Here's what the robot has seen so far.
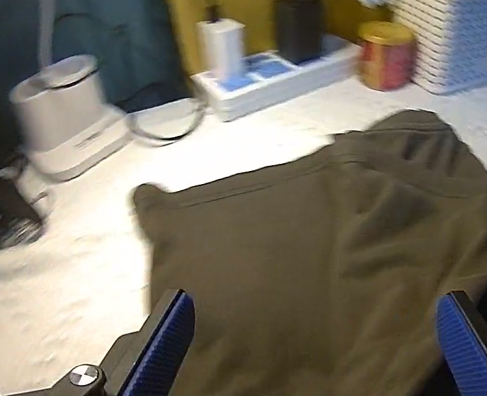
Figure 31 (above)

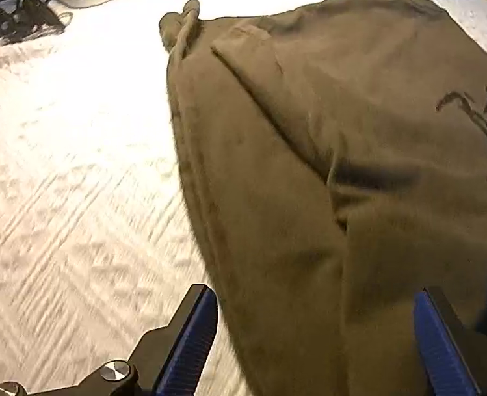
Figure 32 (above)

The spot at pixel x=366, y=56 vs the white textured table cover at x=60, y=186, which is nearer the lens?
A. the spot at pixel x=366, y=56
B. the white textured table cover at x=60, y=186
B.
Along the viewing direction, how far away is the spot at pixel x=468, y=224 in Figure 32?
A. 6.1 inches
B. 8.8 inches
A.
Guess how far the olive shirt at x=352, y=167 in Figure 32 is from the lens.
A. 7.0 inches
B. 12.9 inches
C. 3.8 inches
A.
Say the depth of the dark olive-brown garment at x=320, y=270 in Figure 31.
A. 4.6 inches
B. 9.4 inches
B.
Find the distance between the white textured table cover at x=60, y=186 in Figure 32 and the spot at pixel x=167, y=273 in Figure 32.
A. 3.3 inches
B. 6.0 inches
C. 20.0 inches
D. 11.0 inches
A.
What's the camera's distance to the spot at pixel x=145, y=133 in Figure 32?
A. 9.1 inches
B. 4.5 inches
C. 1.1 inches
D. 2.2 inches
A.
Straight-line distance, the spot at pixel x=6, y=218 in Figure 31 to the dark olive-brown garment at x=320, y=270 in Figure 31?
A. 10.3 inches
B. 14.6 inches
A.
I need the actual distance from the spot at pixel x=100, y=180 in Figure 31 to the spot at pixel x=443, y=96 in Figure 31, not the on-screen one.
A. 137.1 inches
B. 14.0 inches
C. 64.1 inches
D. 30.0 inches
B.
